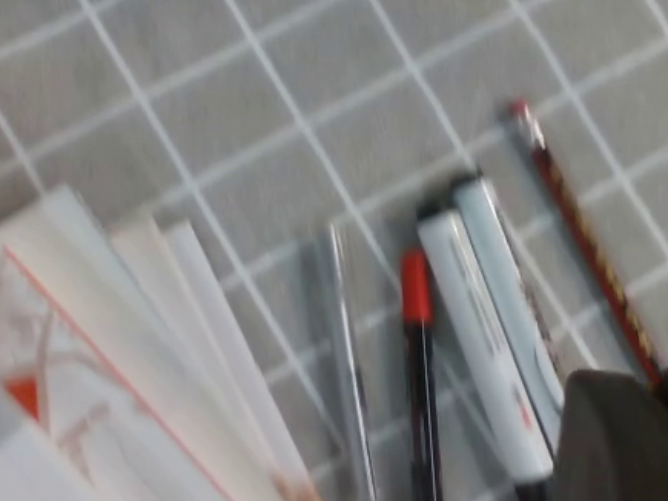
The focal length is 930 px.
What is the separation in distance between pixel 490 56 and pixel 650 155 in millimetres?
71

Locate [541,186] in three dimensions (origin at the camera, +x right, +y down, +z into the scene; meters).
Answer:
(0.078, -0.024, 0.358)

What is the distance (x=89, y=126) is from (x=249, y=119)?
6.0 centimetres

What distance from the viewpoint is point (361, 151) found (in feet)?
1.155

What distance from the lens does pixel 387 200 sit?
13.82 inches

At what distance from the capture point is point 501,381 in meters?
0.328

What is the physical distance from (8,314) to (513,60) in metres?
0.208

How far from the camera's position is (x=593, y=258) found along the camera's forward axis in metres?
0.352

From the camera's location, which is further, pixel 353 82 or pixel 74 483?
pixel 353 82

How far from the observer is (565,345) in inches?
13.81

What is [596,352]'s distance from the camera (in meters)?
0.351

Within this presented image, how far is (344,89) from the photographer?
0.354m

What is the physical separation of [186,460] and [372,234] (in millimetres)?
108

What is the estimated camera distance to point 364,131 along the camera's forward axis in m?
0.353

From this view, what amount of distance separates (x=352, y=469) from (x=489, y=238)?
96 millimetres

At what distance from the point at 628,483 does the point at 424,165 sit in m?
0.277

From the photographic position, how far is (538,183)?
0.358m

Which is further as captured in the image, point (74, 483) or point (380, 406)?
point (380, 406)

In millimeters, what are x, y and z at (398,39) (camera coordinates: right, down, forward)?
(25, -81, 358)

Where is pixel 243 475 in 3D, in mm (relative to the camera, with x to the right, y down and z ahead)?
(-30, 75, 311)
